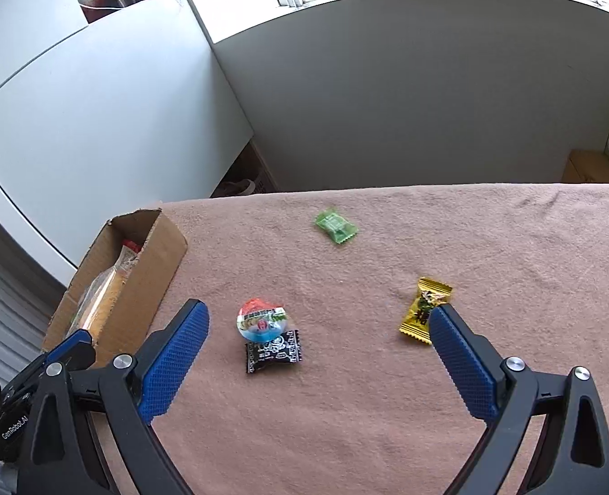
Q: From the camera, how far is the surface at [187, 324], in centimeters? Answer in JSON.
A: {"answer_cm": 9.7}
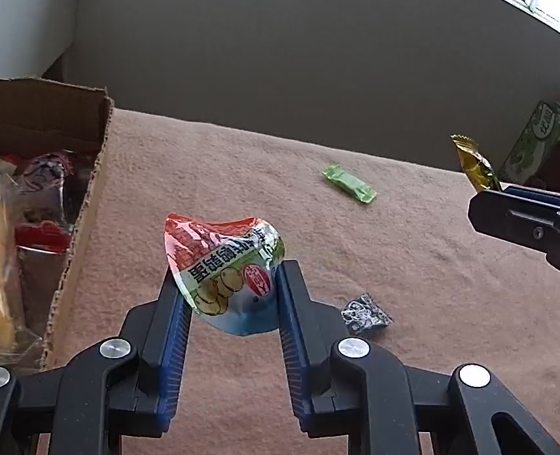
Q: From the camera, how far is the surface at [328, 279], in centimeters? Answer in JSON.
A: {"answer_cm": 27.2}
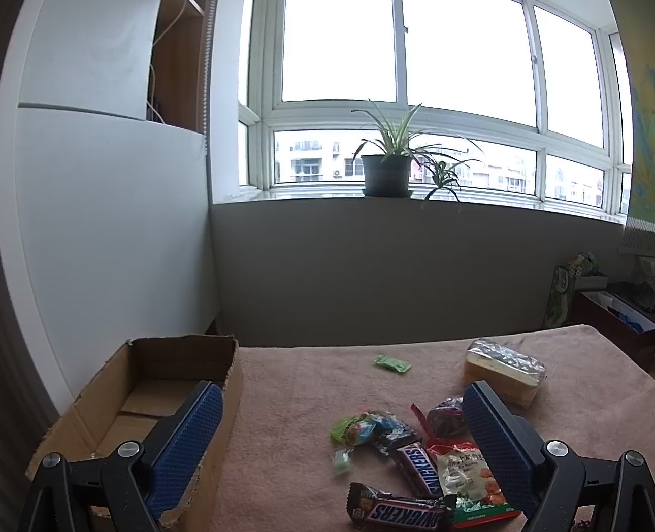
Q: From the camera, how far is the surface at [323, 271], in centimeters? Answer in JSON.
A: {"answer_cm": 88.6}
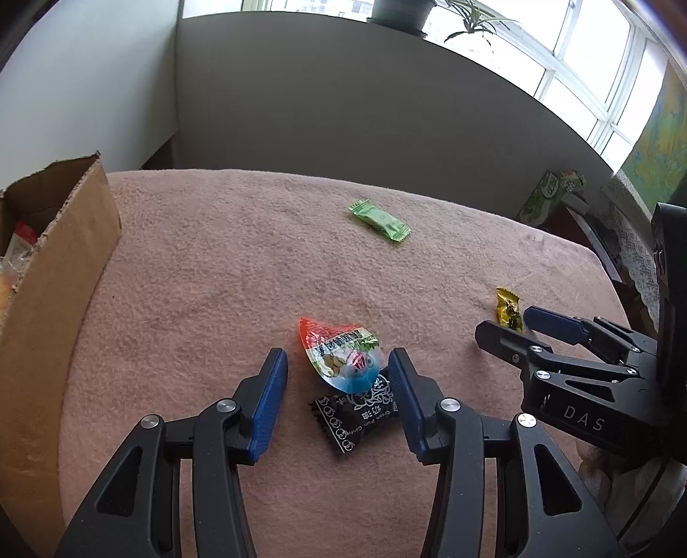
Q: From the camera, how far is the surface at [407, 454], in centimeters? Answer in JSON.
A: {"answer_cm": 10.7}
